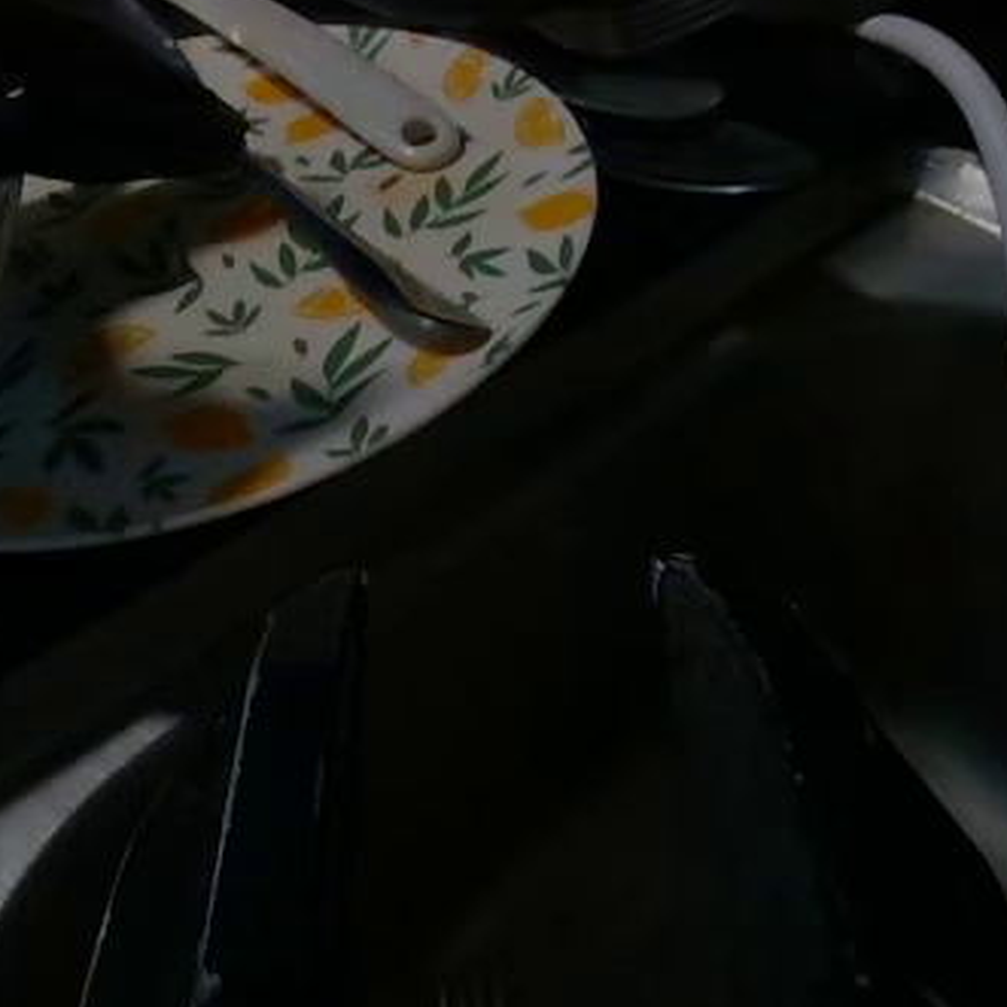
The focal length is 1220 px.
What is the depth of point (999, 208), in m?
0.336
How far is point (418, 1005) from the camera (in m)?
0.377
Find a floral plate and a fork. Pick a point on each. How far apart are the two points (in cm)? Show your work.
Floral plate: pixel (177, 369), depth ≈ 27.9 cm
Fork: pixel (637, 28), depth ≈ 37.9 cm
Gap in the image plane ≈ 16.5 cm
Depth gap = 37.9 - 27.9 = 10.0 cm
Distance = √(gap in the image plane² + depth gap²) = √(16.5² + 10.0²) = 19.3 cm
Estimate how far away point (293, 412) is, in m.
0.269
